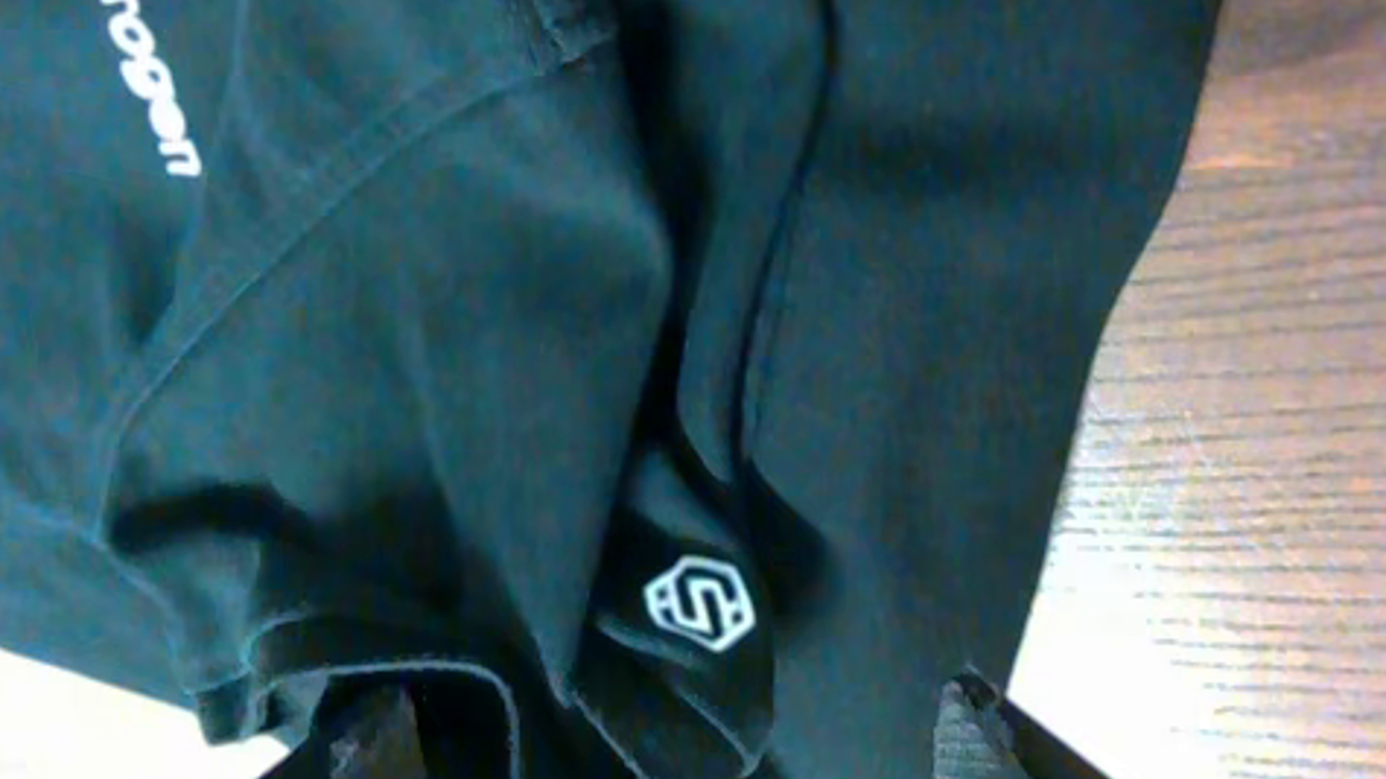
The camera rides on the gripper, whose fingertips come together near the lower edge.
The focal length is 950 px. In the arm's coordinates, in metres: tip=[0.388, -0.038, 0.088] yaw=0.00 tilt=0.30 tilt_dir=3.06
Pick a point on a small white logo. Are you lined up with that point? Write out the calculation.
Small white logo: at (701, 608)
Where the gripper would land: (825, 407)
Error right in the picture ≈ -0.018 m
Error up in the picture ≈ -0.038 m
Picture right, in the arm's axes = (cos(yaw), sin(yaw)) = (cos(0.00), sin(0.00)) = (1.000, 0.000)
Picture up, in the arm's axes = (-sin(yaw), cos(yaw)) = (0.000, 1.000)
Move = error right × picture right + error up × picture up = -0.018 × (1.000, 0.000) + (-0.038) × (0.000, 1.000) = (-0.018, -0.038) m
Goal = tip + move = (0.388, -0.038) + (-0.018, -0.038) = (0.370, -0.076) m
Distance to move = √((-0.018)² + (-0.038)²) = 0.042 m
Lined up (within 0.02 m)? 0.042 ≥ 0.02, so no
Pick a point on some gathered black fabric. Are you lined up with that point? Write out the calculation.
Gathered black fabric: at (436, 278)
Where the gripper would land: (825, 407)
Error right in the picture ≈ -0.077 m
Error up in the picture ≈ 0.020 m
Picture right, in the arm's axes = (cos(yaw), sin(yaw)) = (cos(0.00), sin(0.00)) = (1.000, 0.000)
Picture up, in the arm's axes = (-sin(yaw), cos(yaw)) = (0.000, 1.000)
Move = error right × picture right + error up × picture up = -0.077 × (1.000, 0.000) + 0.020 × (0.000, 1.000) = (-0.077, 0.020) m
Goal = tip + move = (0.388, -0.038) + (-0.077, 0.020) = (0.311, -0.018) m
Distance to move = √((-0.077)² + 0.020²) = 0.080 m
Lined up (within 0.02 m)? 0.080 ≥ 0.02, so no
